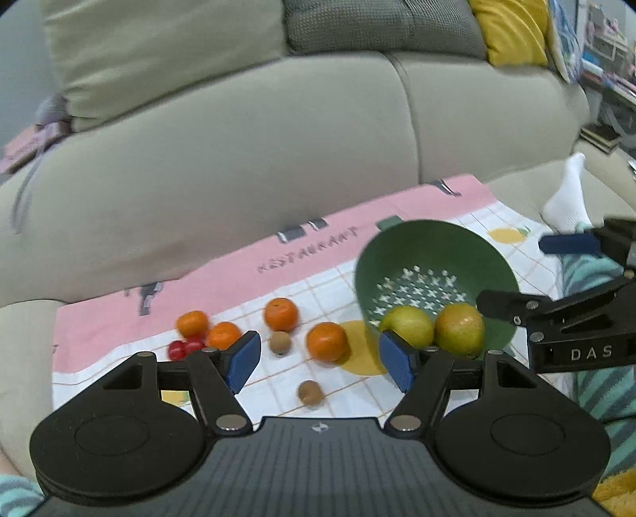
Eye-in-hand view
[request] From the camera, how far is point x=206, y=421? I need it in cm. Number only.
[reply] 6.0
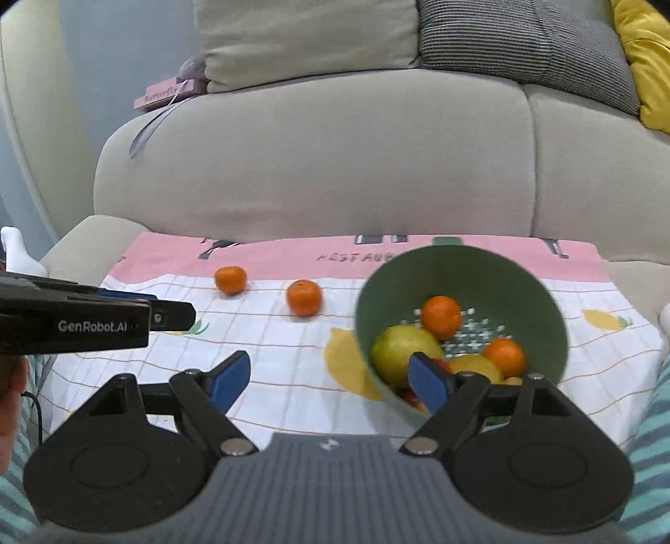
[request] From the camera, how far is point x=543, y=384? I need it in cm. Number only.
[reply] 7.5
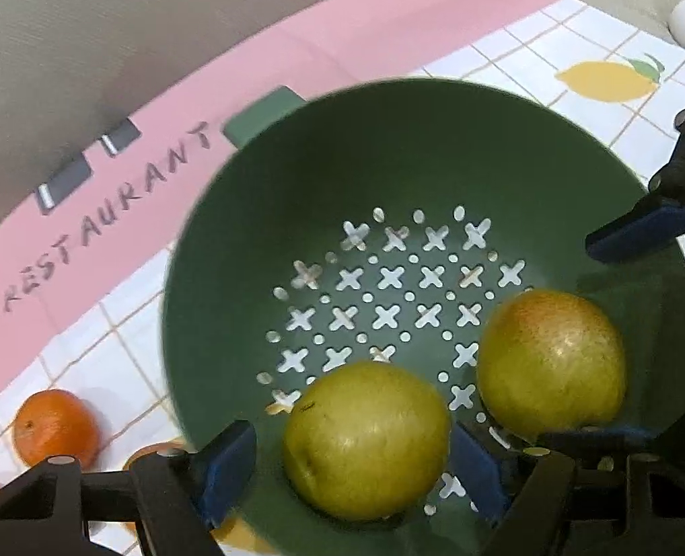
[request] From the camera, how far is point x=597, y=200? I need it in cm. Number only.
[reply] 19.5
